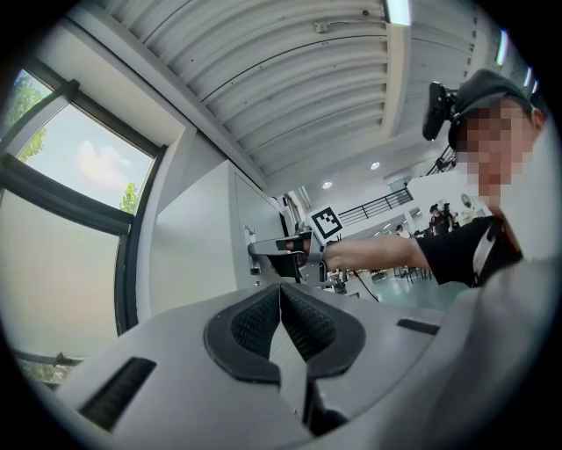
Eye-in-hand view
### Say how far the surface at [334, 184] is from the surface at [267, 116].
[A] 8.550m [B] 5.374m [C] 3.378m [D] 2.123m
B

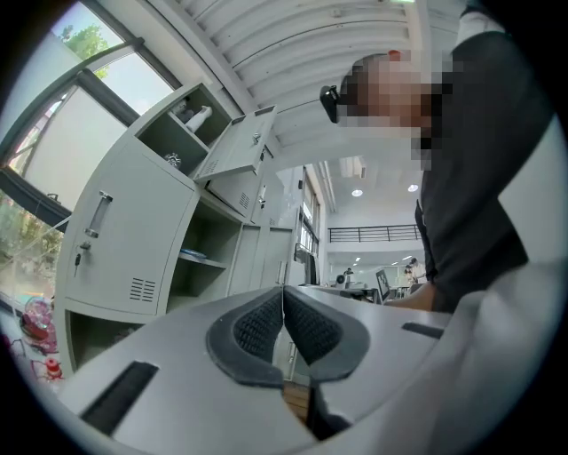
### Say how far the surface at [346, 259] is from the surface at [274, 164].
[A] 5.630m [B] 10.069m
A

